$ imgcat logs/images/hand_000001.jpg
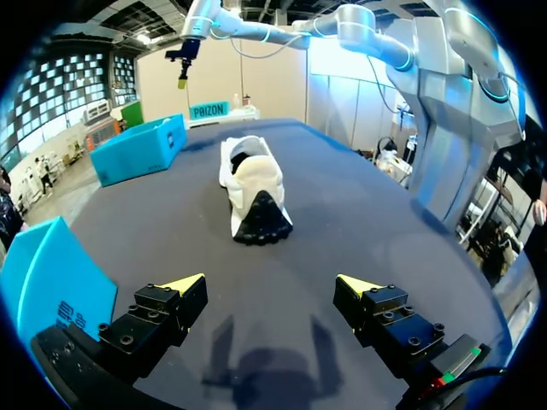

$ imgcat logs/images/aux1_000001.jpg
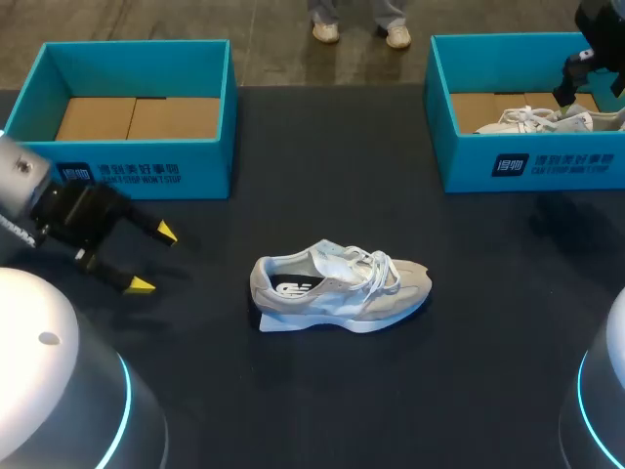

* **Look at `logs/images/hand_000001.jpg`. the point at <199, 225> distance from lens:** 293 millimetres
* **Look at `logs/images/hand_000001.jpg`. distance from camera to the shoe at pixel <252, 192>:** 219 millimetres
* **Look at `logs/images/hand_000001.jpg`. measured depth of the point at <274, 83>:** 1865 millimetres
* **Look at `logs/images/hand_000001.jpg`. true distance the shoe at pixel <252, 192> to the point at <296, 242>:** 102 millimetres
